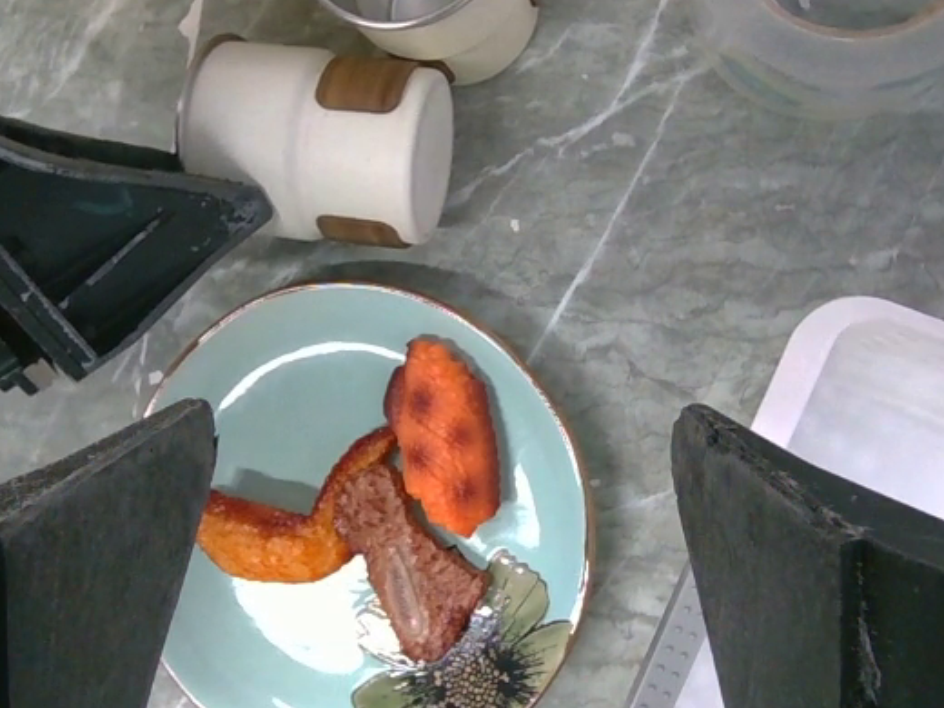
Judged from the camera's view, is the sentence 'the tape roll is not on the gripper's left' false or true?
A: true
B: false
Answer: A
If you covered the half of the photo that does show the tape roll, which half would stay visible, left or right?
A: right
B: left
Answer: B
